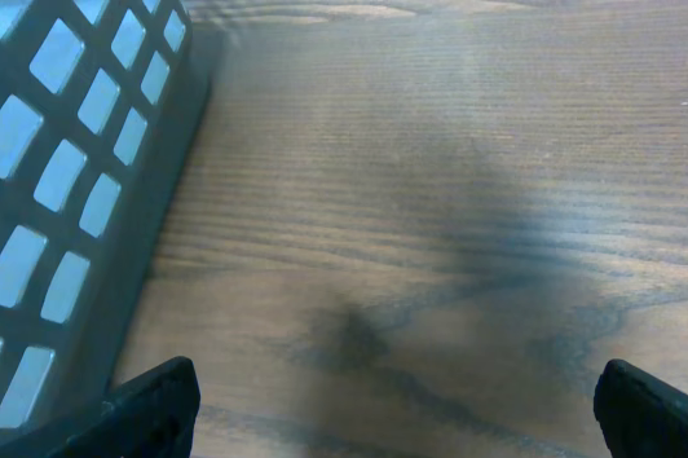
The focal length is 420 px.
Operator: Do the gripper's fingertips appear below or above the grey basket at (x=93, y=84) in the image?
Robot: below
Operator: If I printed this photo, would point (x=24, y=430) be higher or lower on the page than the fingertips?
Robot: lower
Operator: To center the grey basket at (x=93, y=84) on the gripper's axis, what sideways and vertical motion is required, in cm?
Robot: 11.7 cm to the left, 5.3 cm up
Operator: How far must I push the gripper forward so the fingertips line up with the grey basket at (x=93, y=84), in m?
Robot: roughly 0.101 m
